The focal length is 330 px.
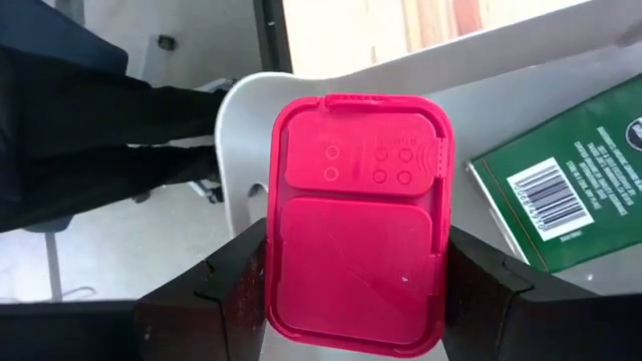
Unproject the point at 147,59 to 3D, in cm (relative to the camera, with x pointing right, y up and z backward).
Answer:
(-66.0, 47.0, -126.5)

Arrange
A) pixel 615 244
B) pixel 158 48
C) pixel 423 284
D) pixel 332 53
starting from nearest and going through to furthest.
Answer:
pixel 423 284 → pixel 615 244 → pixel 332 53 → pixel 158 48

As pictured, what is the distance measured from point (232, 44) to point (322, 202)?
1170 mm

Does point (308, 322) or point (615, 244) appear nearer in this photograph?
point (308, 322)

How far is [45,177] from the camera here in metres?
0.588

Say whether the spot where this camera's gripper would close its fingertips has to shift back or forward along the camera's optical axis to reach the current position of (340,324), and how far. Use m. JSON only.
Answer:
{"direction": "back", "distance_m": 0.026}

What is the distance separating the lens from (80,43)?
0.721m

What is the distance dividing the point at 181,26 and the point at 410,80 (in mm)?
1286

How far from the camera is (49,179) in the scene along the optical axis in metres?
0.593

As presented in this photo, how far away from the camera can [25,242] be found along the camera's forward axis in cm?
153.4

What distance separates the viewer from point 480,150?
169 millimetres

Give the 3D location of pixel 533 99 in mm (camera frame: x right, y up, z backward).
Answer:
(106, 40, -159)

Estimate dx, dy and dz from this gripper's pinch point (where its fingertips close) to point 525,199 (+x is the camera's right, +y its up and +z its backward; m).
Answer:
(0.075, 0.011, -0.024)

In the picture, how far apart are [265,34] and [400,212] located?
0.567 ft

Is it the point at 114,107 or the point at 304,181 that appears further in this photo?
the point at 114,107

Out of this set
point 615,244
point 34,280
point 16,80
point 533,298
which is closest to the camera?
point 533,298

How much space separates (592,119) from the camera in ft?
0.417

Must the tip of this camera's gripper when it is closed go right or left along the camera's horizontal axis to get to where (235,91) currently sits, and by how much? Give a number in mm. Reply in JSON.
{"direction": "left", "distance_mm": 41}

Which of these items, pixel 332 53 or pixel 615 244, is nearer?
pixel 615 244

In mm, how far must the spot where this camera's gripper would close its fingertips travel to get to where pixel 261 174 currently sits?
50

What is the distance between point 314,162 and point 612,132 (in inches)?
4.82

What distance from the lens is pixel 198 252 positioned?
3.842ft

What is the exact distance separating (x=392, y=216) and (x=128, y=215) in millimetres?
1447

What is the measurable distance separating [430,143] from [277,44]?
6.28 inches

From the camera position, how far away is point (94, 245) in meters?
1.373

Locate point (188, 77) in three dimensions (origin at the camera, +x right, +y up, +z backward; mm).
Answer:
(-473, 376, -1191)

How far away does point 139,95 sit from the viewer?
665 mm
